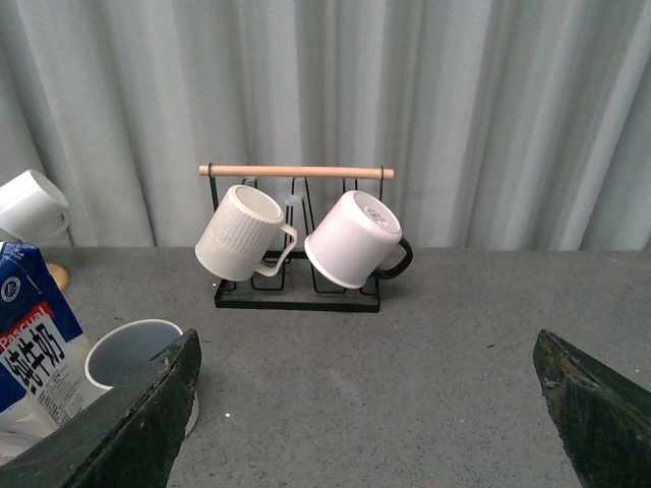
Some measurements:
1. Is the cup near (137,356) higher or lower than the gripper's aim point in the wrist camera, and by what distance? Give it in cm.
down: 21.8 cm
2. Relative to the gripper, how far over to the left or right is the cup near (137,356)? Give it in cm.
left: 19.3 cm
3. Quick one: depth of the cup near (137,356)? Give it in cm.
39.3 cm
